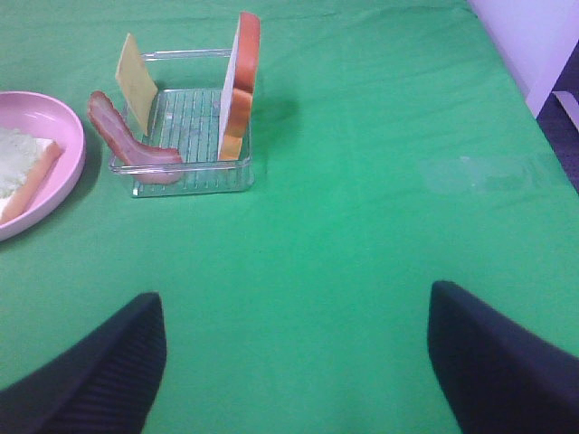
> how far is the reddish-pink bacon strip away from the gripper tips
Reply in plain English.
It measures 36.2 centimeters.
